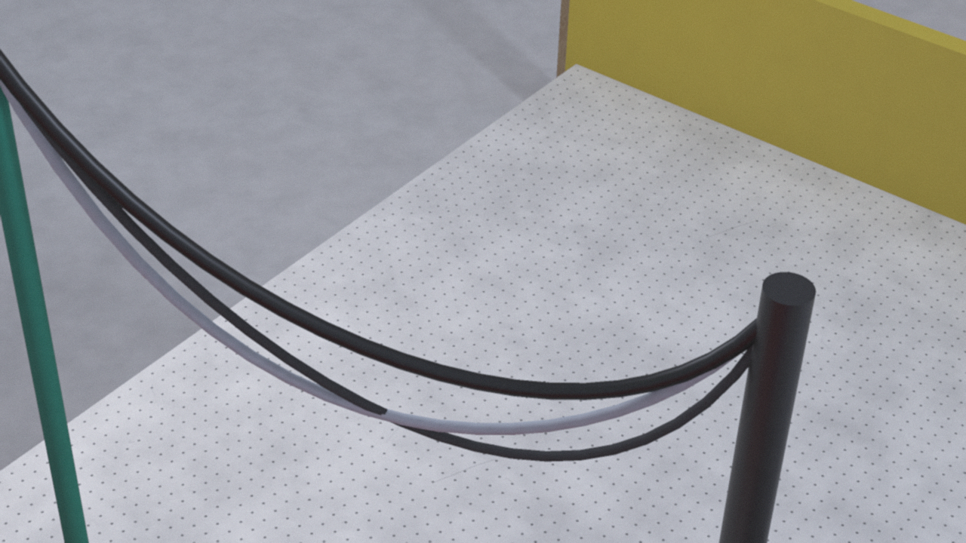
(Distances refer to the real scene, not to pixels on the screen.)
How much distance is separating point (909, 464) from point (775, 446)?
0.392 metres

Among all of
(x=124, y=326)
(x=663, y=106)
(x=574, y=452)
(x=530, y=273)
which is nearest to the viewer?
(x=574, y=452)

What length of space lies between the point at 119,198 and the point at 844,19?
2.469 feet

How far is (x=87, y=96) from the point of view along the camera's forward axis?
2696 millimetres

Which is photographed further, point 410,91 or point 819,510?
point 410,91

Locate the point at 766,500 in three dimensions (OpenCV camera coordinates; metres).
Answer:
(0.139, 0.113, 0.816)

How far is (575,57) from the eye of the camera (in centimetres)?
154.5

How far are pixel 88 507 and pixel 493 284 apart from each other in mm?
362

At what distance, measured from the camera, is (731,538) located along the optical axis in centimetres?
83.7

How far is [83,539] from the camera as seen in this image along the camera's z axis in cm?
93.2

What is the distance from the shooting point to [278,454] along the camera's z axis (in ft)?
3.741

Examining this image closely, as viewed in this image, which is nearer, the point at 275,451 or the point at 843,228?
the point at 275,451

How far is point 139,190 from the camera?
2.497 metres

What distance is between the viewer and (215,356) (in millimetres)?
1217

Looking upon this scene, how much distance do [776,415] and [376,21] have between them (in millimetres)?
2210

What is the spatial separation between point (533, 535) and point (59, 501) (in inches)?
12.72

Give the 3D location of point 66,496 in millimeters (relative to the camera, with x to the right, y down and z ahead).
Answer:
(-228, 123, 907)

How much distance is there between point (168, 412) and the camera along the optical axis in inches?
46.04

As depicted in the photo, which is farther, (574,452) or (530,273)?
(530,273)

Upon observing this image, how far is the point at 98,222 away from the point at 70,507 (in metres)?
0.204

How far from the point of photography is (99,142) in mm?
2593

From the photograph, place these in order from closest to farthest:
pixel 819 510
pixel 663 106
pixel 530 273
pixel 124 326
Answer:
1. pixel 819 510
2. pixel 530 273
3. pixel 663 106
4. pixel 124 326

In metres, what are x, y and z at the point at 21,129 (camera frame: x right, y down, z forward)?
(-0.728, -0.224, 2.616)
